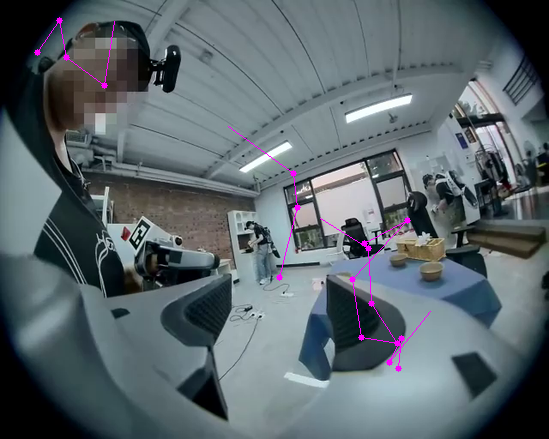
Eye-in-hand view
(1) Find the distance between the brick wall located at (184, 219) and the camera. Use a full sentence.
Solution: The brick wall located at (184, 219) has a depth from the camera of 2.51 meters.
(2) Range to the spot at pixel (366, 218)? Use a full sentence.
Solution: The picture puts the spot at pixel (366, 218) at a depth of 2.62 meters.
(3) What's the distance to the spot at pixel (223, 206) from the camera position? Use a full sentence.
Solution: Along the camera's viewing axis, the spot at pixel (223, 206) is 3.50 meters out.
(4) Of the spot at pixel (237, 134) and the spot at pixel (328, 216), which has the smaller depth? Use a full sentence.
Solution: Between the spot at pixel (237, 134) and the spot at pixel (328, 216), the one more in the foreground is the spot at pixel (237, 134).
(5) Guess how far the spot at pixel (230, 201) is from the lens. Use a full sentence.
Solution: The spot at pixel (230, 201) sits 3.75 meters from the camera.
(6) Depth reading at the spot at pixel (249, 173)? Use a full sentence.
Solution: The z-distance from the camera to the spot at pixel (249, 173) is 3.61 meters.
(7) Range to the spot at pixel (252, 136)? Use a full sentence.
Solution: The picture puts the spot at pixel (252, 136) at a depth of 2.12 meters.
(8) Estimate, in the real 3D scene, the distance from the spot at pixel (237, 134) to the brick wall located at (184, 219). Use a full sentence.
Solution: Measured point to point, the spot at pixel (237, 134) and the brick wall located at (184, 219) are 2.08 meters apart.
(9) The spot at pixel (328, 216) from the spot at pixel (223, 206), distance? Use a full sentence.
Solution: The real-world distance between the spot at pixel (328, 216) and the spot at pixel (223, 206) is approximately 3.03 meters.
